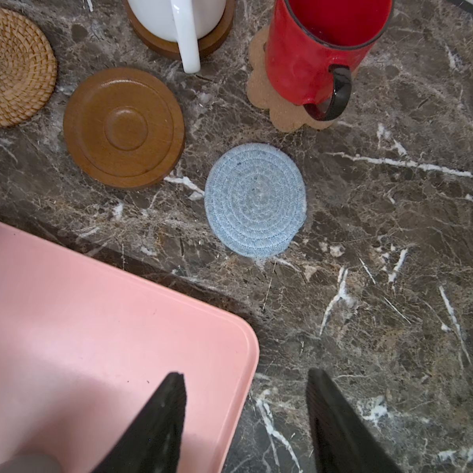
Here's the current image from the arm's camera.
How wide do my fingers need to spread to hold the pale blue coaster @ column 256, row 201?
About 0.102 m.

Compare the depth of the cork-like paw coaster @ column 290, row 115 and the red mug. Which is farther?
The cork-like paw coaster.

